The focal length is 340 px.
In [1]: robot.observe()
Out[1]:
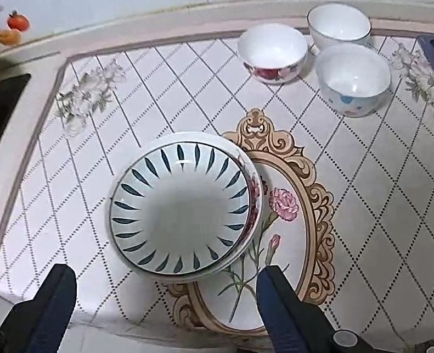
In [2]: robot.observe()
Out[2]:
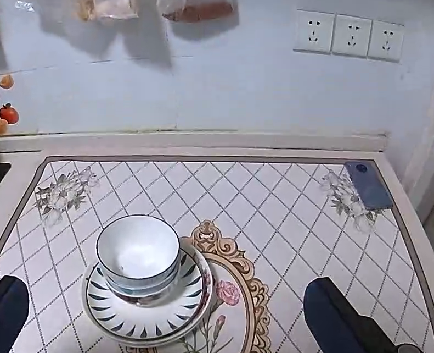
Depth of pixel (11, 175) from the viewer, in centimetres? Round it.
Around 73 centimetres

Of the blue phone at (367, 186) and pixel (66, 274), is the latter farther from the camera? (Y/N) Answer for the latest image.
N

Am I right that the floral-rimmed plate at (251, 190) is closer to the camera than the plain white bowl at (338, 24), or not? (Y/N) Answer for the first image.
Y

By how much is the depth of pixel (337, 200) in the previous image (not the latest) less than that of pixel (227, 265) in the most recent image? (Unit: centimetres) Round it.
14 centimetres

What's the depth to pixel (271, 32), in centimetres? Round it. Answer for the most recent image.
Around 65 centimetres

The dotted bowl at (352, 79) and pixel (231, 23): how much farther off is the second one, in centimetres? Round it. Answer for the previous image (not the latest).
Around 14 centimetres

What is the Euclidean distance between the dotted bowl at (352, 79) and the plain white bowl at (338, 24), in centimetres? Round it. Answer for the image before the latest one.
Around 11 centimetres

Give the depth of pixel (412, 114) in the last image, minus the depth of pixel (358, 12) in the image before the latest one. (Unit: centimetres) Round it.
26 centimetres

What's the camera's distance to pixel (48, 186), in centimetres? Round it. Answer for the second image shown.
Around 70 centimetres

